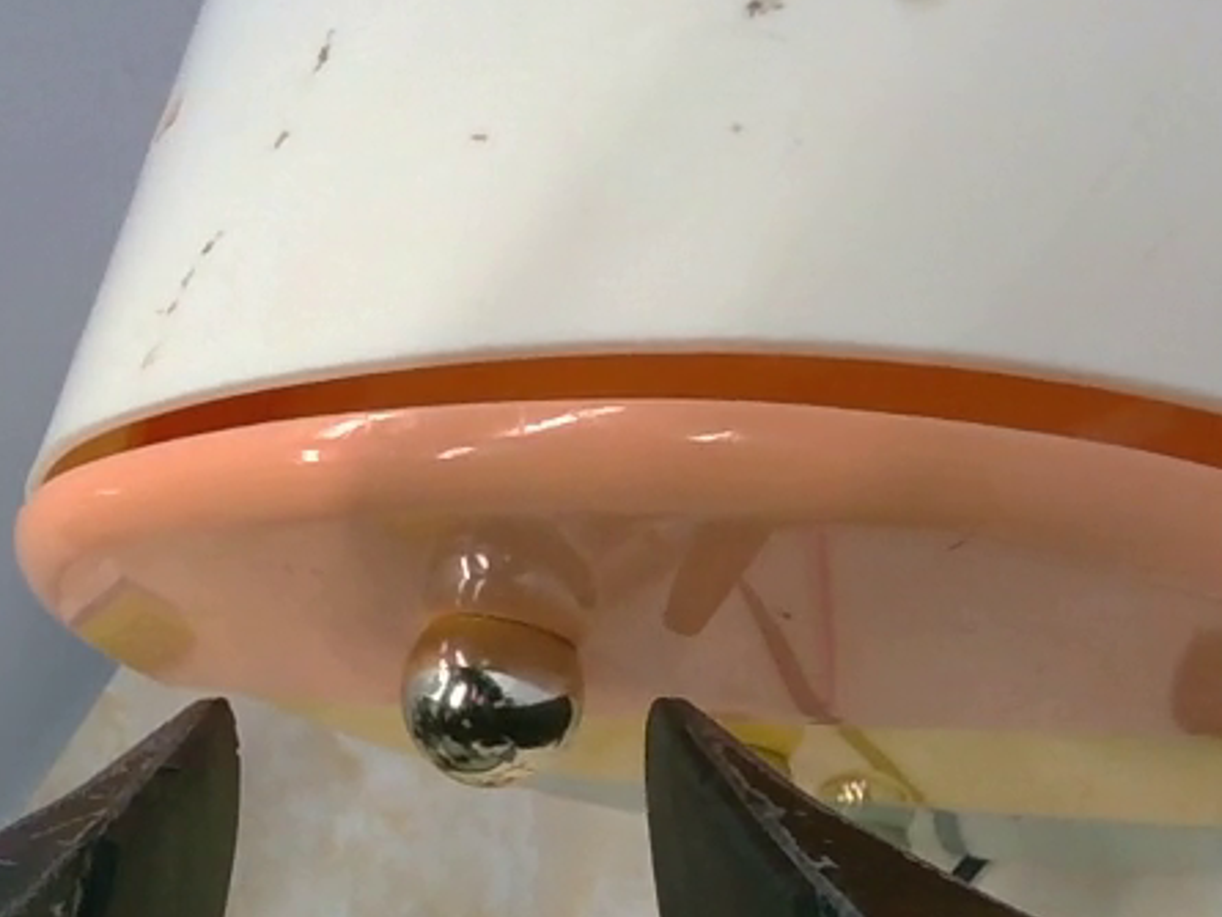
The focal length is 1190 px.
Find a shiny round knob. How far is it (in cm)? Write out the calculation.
Position in the image: (492, 685)
Edges: (402, 700), (580, 700)
Size in pixels = 580 - 402 = 178 px
True size ≈ 2.2 cm
Distance = focal length × true size / size in pixels = 1190 × 2.2 / 178 = 14.7 cm
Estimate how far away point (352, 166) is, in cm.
12.9
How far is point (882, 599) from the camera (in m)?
0.117
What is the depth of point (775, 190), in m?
0.103
